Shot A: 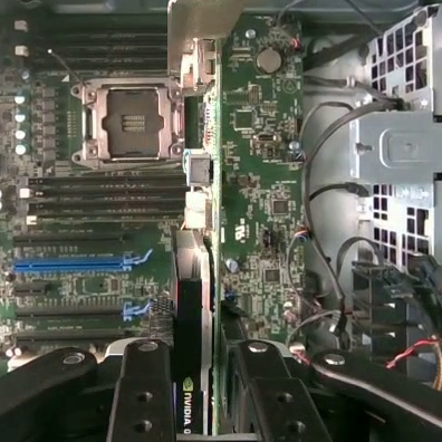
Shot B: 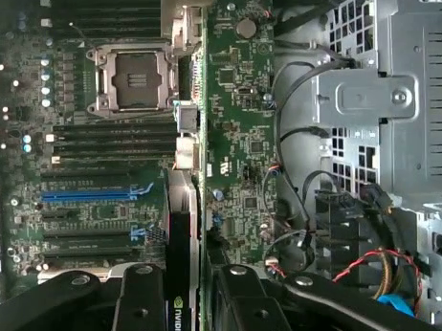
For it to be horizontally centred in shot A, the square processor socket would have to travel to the right.
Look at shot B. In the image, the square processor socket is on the left.
